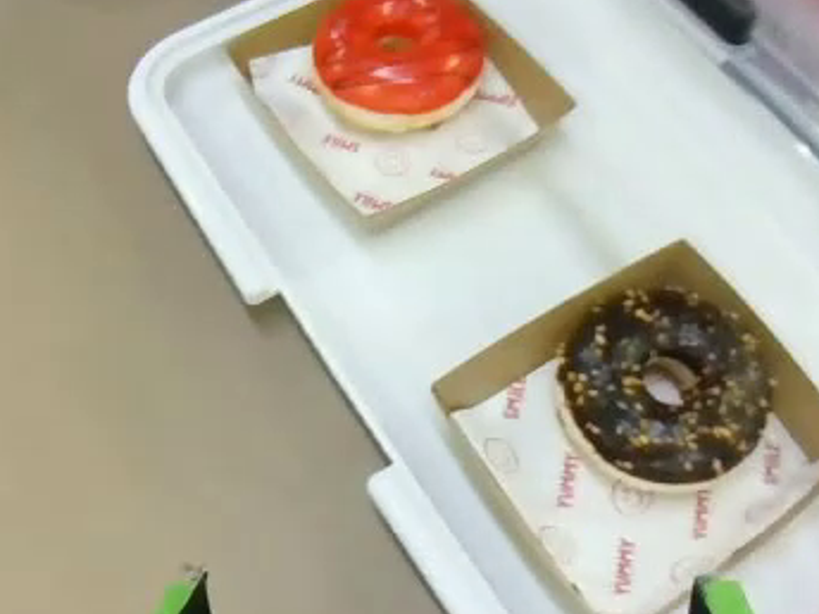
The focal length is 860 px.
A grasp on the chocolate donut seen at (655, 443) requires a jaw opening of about 0.090 m.
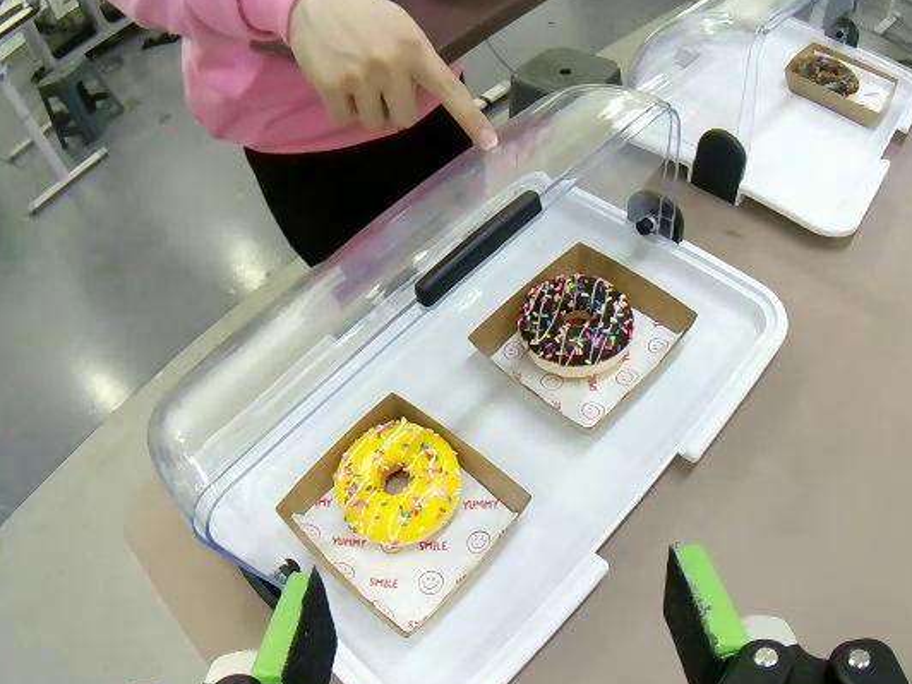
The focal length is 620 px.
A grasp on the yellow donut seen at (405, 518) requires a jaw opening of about 0.088 m.
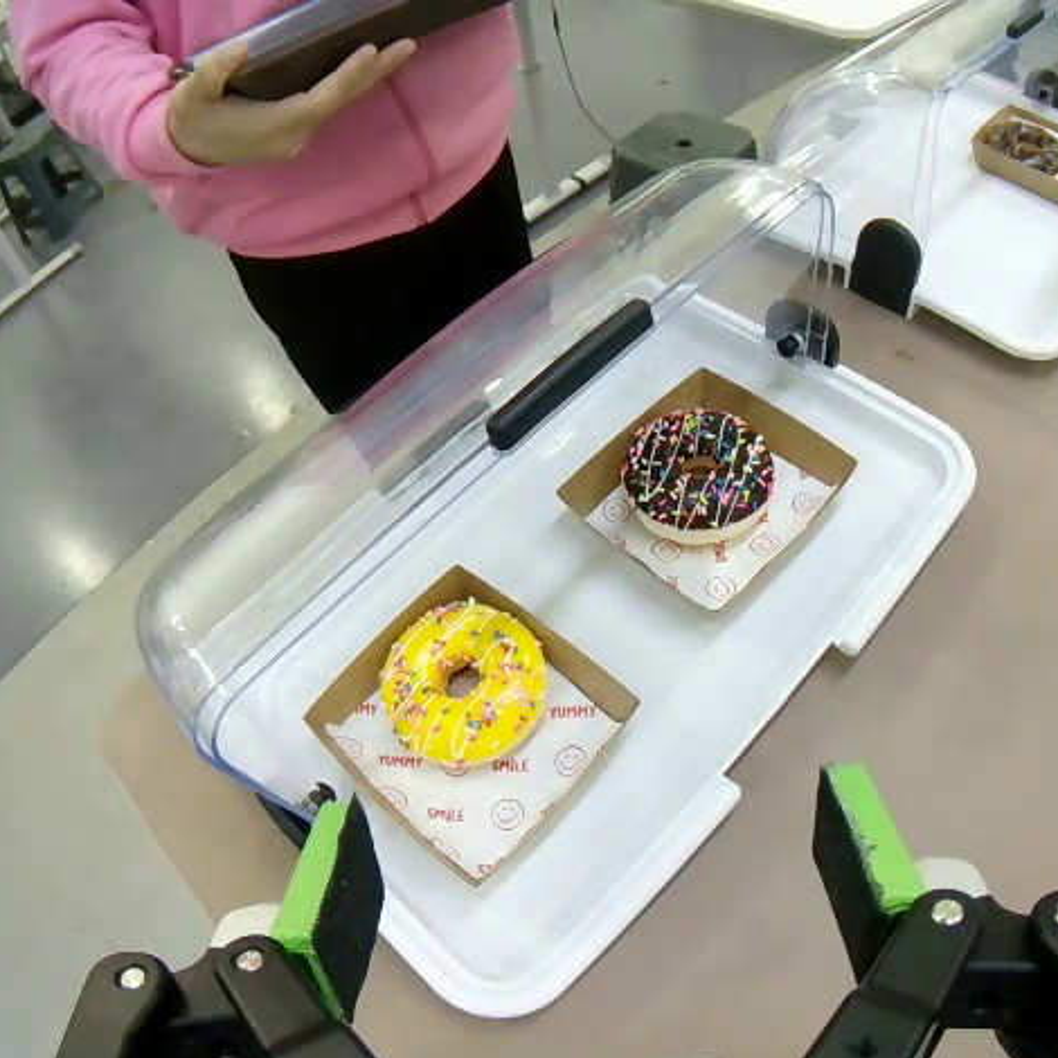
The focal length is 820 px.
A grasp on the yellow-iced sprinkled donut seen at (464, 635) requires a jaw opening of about 0.091 m.
